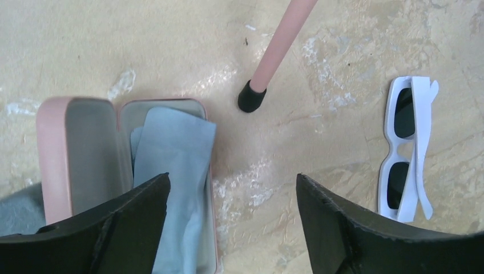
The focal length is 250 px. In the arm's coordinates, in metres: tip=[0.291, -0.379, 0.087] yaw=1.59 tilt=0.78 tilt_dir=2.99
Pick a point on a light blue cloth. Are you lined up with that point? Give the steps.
Light blue cloth: at (173, 148)
Spot straight below the gripper: (222, 160)
Error right in the image ≈ -0.041 m
Error up in the image ≈ 0.013 m
Image right, in the arm's axes = (cos(yaw), sin(yaw)) = (cos(1.59), sin(1.59)) = (-0.019, 1.000)
Image up, in the arm's axes = (-sin(yaw), cos(yaw)) = (-1.000, -0.019)
Move = error right * image right + error up * image up = -0.041 * (-0.019, 1.000) + 0.013 * (-1.000, -0.019) = (-0.012, -0.041) m
Goal = tip + move = (0.291, -0.379) + (-0.012, -0.041) = (0.279, -0.420) m
Length of the move = sqrt((-0.012)^2 + (-0.041)^2) = 0.043 m
Lined up (within 0.02 m)? 0.043 >= 0.02, so no
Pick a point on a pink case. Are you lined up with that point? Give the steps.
Pink case: at (83, 131)
Spot straight below the gripper: (222, 160)
Error right in the image ≈ -0.084 m
Error up in the image ≈ 0.029 m
Image right, in the arm's axes = (cos(yaw), sin(yaw)) = (cos(1.59), sin(1.59)) = (-0.019, 1.000)
Image up, in the arm's axes = (-sin(yaw), cos(yaw)) = (-1.000, -0.019)
Move = error right * image right + error up * image up = -0.084 * (-0.019, 1.000) + 0.029 * (-1.000, -0.019) = (-0.027, -0.085) m
Goal = tip + move = (0.291, -0.379) + (-0.027, -0.085) = (0.264, -0.464) m
Length of the move = sqrt((-0.027)^2 + (-0.085)^2) = 0.089 m
Lined up (within 0.02 m)? 0.089 >= 0.02, so no
